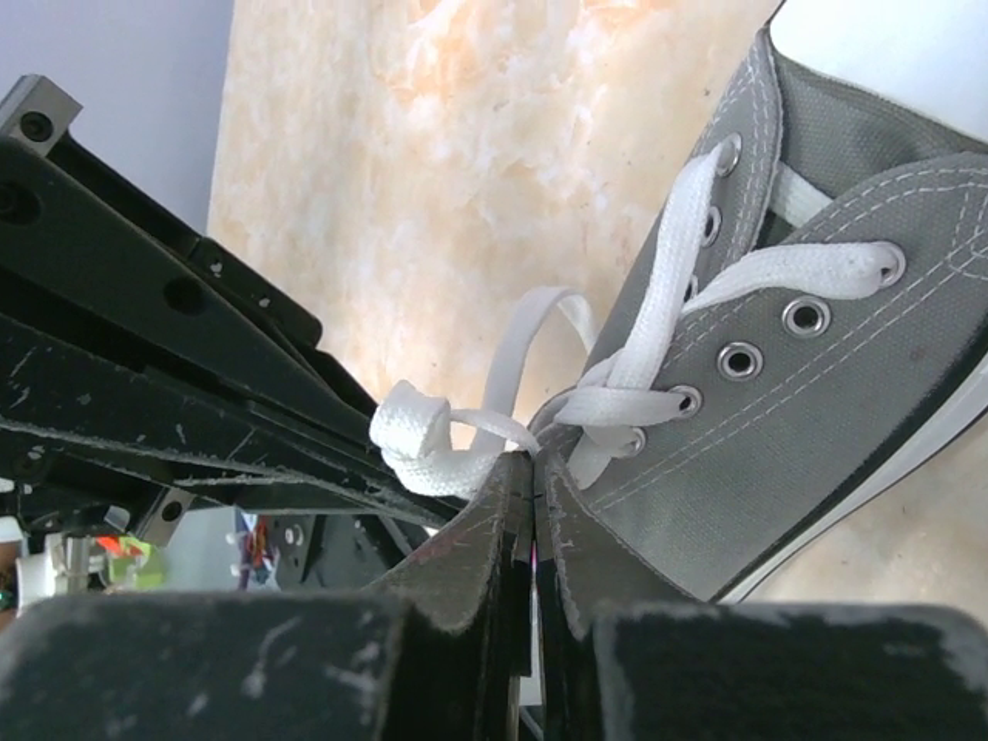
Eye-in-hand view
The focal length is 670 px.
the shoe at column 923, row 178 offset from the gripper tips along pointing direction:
0.9 inches
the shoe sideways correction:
2.8 inches right
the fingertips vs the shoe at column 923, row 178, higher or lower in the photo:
lower
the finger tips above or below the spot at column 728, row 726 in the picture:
above
